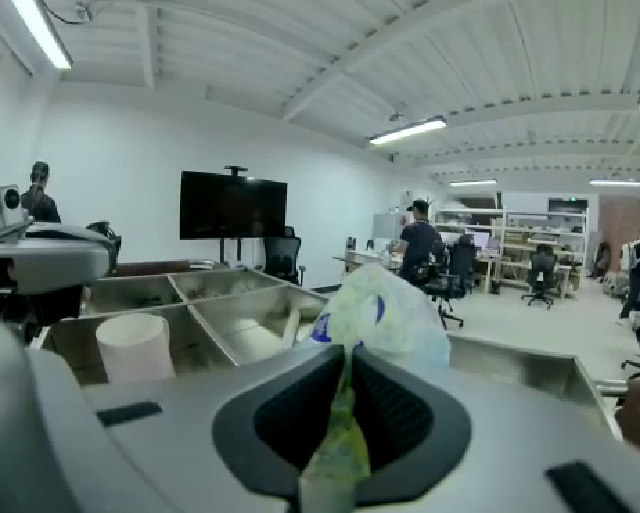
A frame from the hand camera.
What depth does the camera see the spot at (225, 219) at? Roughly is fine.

2326mm

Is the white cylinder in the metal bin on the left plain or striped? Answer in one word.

Plain

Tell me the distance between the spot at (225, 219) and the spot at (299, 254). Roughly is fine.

1315mm

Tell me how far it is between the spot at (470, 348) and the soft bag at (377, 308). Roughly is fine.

248mm

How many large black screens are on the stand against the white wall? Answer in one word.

One

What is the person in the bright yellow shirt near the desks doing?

The person near the desks is wearing a dark shirt, not a bright yellow one.

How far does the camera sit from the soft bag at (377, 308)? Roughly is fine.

109mm

